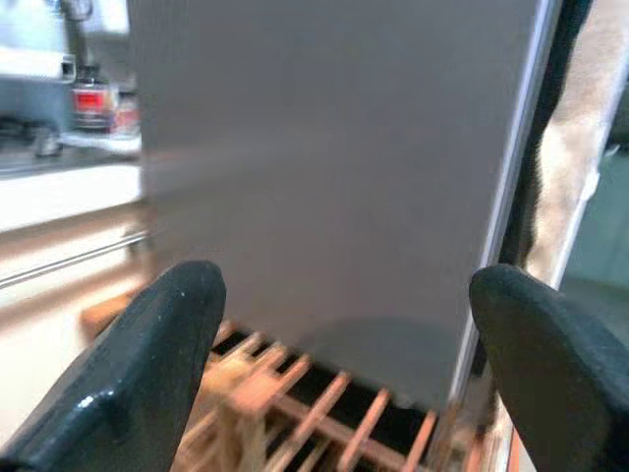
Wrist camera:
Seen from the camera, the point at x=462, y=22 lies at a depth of 9.9 inches.
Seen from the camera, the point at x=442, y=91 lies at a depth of 10.6 inches.
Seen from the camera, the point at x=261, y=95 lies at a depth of 13.6 inches.
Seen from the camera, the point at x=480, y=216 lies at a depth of 11.1 inches.
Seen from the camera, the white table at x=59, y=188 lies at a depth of 17.1 inches.
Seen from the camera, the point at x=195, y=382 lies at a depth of 3.2 inches.
